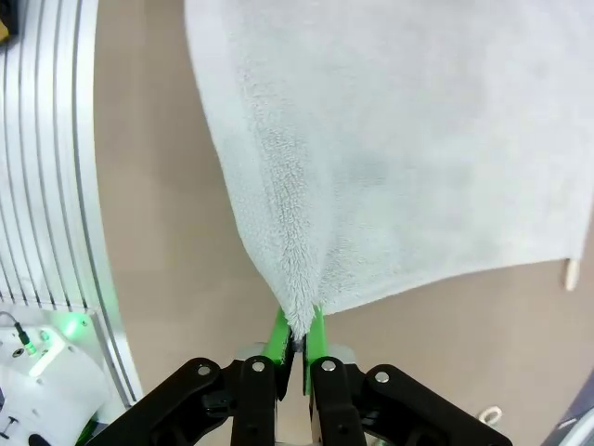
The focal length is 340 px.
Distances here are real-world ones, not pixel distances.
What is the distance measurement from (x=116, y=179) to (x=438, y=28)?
22.4cm

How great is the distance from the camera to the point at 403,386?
92 mm

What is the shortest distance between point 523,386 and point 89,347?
1.874ft

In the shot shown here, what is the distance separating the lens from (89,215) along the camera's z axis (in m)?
0.340

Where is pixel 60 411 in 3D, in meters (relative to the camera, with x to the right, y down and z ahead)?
(-0.302, 0.228, 0.304)

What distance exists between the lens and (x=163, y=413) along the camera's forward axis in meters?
0.078

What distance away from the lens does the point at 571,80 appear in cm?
18.3

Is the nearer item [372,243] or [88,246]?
[372,243]

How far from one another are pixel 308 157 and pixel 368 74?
0.059 metres

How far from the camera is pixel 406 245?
209 mm

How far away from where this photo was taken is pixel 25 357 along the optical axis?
33.4 cm

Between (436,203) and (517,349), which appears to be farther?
(517,349)

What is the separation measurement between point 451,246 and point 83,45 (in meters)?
0.407

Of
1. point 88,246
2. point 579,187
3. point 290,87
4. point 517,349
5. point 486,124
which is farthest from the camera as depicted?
point 88,246

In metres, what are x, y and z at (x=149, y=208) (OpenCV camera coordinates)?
(-0.097, -0.014, 0.204)

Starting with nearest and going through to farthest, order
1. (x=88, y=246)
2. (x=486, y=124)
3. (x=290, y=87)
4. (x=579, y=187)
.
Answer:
(x=290, y=87) → (x=486, y=124) → (x=579, y=187) → (x=88, y=246)

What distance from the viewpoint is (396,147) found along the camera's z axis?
18.7 centimetres

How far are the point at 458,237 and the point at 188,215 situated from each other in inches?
7.24

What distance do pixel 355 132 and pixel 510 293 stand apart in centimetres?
20.1

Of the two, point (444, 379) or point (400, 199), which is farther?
point (444, 379)

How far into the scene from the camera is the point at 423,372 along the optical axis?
27.6 cm

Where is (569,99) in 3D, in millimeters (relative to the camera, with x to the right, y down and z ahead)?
(215, -104, 190)

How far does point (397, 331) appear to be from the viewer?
0.254m
